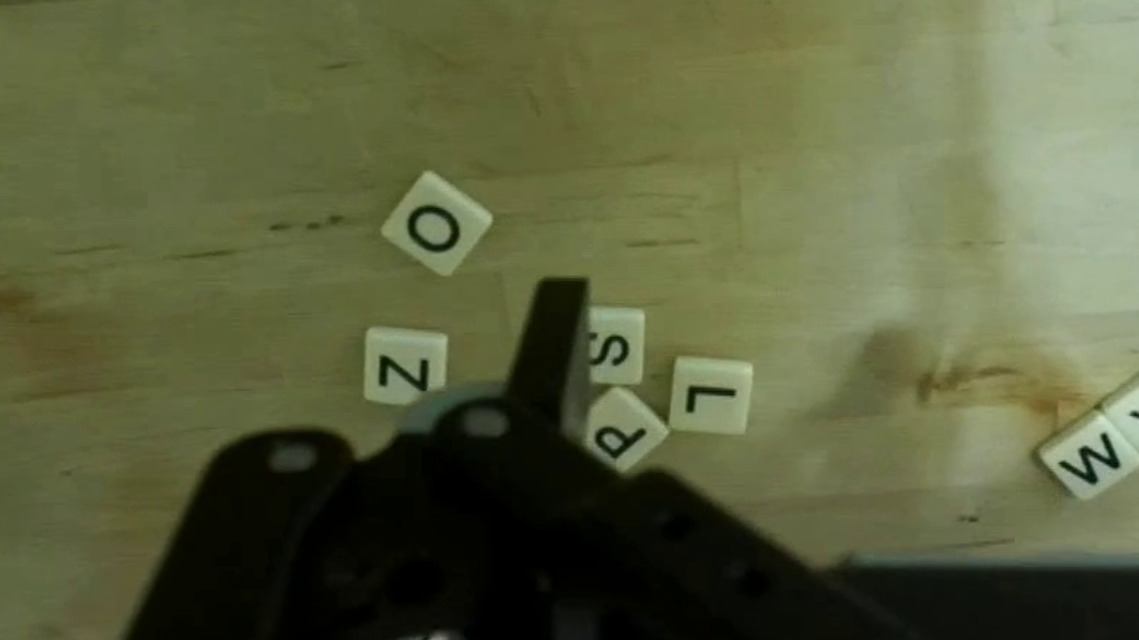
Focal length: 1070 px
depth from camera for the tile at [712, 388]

About 25.7 centimeters.

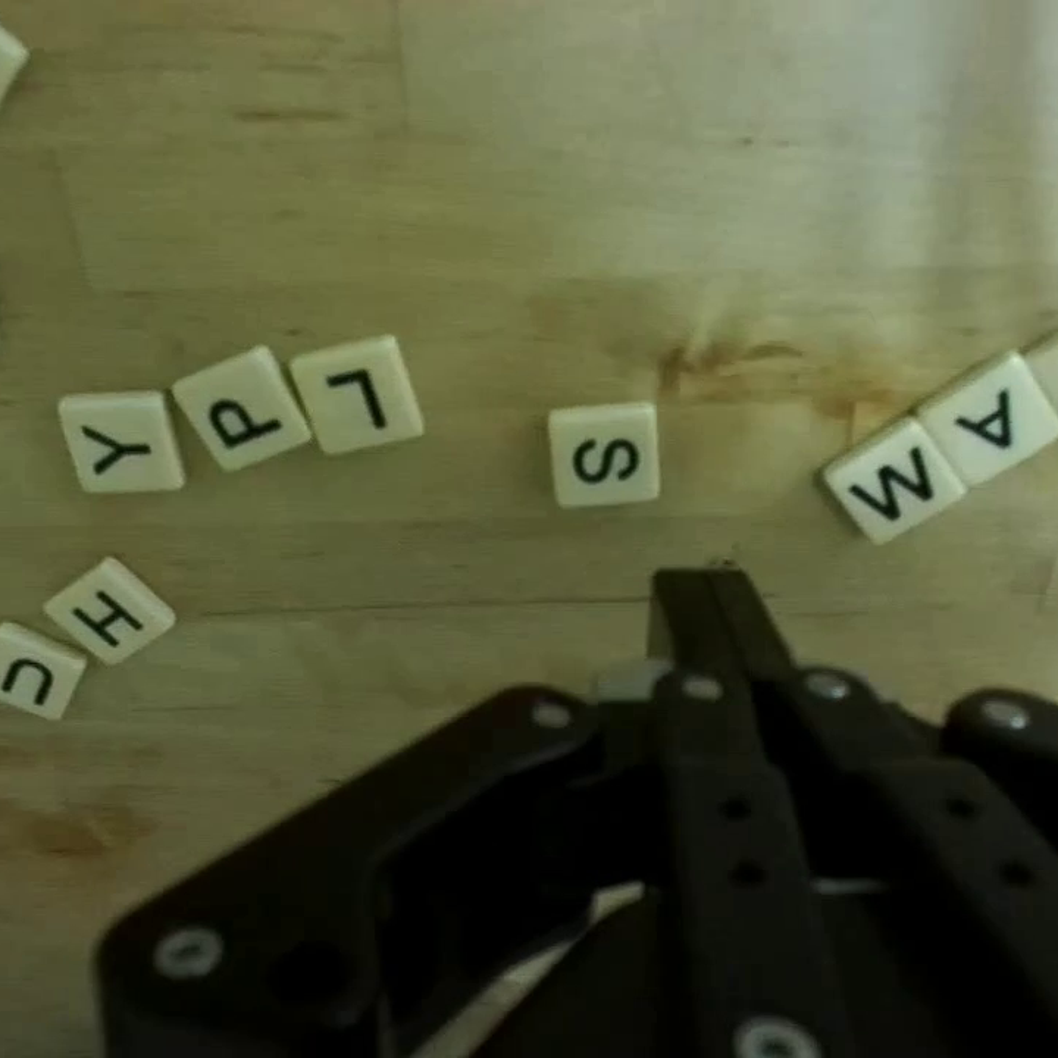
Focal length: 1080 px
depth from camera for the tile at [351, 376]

About 18.4 centimeters.

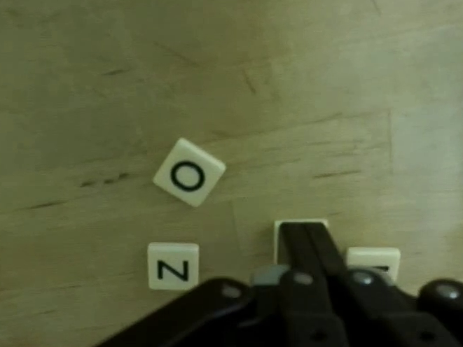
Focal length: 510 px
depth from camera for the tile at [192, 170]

About 17.3 centimeters.

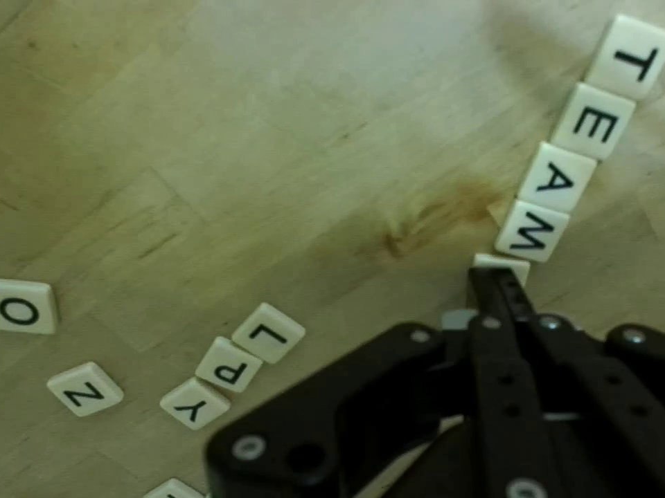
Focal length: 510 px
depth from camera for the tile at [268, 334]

About 17.6 centimeters.

